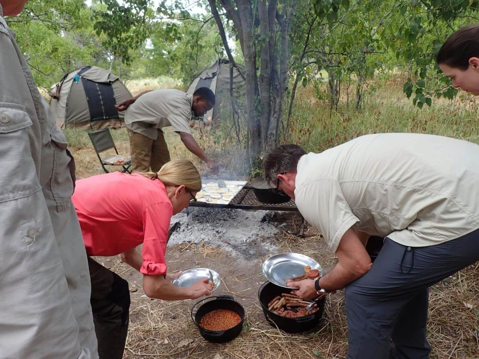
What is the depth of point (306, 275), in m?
2.639
